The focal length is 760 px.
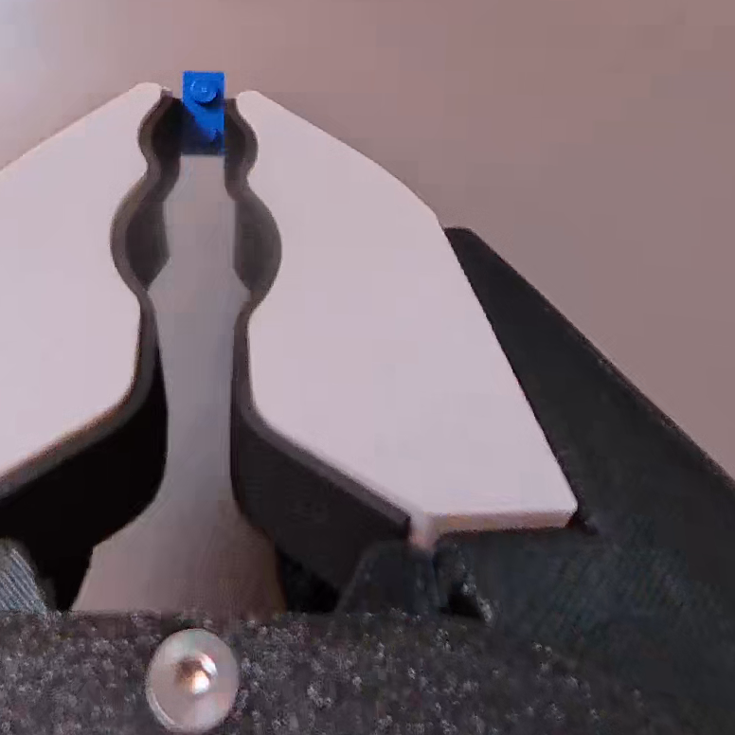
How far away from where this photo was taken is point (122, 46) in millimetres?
162

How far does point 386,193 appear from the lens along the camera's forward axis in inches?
3.96

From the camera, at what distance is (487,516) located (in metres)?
0.072

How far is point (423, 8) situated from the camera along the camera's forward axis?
0.562 feet

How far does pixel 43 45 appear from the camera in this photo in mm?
160

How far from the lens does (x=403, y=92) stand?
0.171 metres
